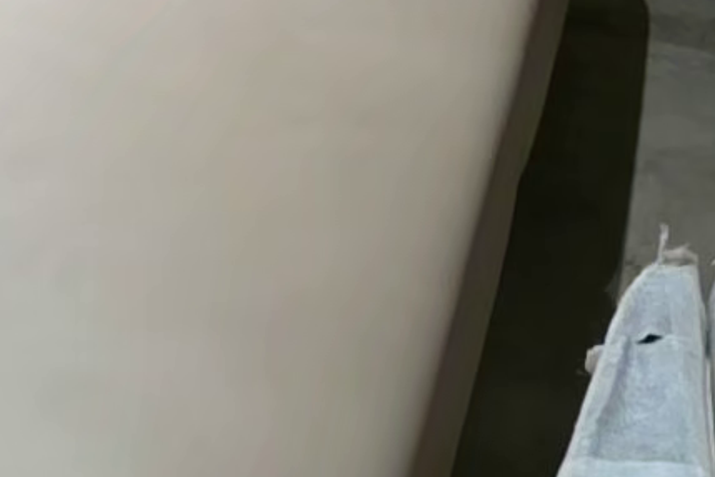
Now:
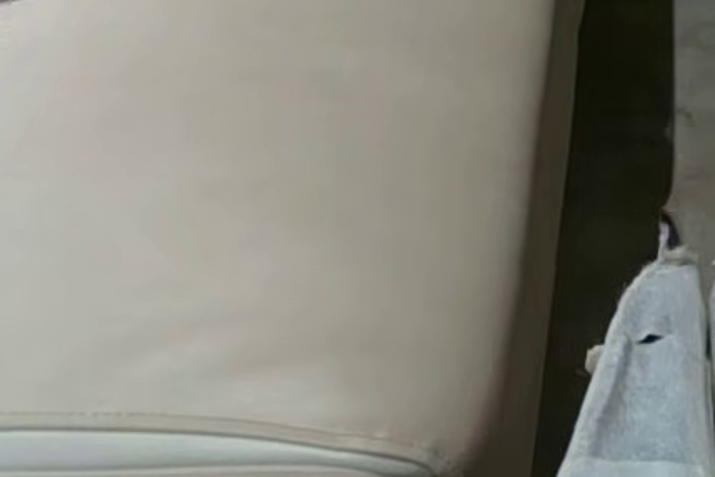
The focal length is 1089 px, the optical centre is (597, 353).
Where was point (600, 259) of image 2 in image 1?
[508, 452]
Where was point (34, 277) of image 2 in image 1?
out of view
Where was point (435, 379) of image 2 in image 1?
out of view
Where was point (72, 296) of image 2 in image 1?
out of view
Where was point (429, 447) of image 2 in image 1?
out of view
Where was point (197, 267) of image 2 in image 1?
out of view
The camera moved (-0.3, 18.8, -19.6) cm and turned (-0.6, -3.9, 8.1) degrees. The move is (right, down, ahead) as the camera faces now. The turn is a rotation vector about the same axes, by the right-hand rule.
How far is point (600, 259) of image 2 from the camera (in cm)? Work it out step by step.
Same point in image 1: (508, 452)
Lens distortion: small
Without the rotation = (508, 452) rotated by (0.6, 3.9, -8.1) degrees = (596, 447)
Parallax in y = 447 - 259 = 188 px
Pixels from centre = 447 - 353 = 94 px
Depth = (focal length * move down - pixels from centre * move ahead) / parallax = (1089 * 18.8 - 94 * (-19.6)) / 188 = (20473.2 - (-1842.4)) / 188 = 22315.6 / 188 = 118.7 cm
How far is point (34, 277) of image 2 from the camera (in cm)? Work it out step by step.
Same point in image 1: out of view, so can't triangulate
Depth ≈ 50.3 cm
